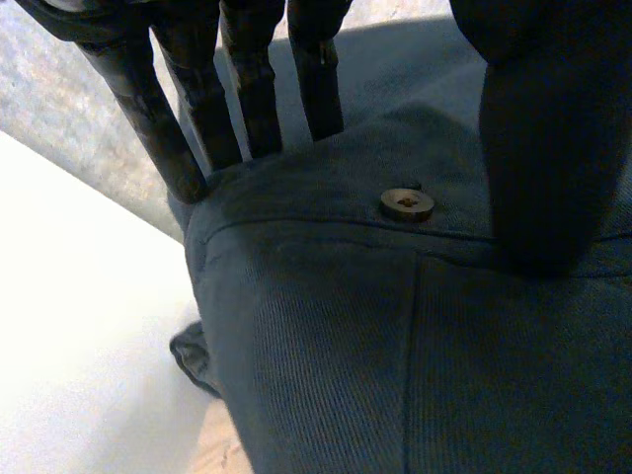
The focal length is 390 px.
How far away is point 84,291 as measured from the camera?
36.3 centimetres

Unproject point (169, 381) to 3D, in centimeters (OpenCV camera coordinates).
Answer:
(-14.5, 13.9, 38.0)

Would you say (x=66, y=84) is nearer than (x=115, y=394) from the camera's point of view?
No

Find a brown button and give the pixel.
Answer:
[407,203]

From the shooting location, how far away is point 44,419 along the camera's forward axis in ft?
1.028

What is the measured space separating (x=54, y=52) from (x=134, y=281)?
273mm

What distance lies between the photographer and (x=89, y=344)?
0.349 m

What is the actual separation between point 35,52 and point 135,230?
0.222m

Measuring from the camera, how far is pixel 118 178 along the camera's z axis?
0.463 meters

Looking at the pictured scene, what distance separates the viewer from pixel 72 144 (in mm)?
447

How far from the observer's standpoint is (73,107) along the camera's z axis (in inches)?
17.32

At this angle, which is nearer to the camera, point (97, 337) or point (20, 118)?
point (97, 337)

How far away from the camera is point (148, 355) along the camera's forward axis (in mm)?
376

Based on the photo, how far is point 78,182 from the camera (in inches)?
17.24

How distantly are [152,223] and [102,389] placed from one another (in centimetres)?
20.7

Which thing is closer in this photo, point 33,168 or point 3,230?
point 3,230

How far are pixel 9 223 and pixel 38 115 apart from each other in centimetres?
15.4

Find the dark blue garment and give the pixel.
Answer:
(347, 347)

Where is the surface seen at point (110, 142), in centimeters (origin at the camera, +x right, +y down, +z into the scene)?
(-24.4, -11.5, 45.3)
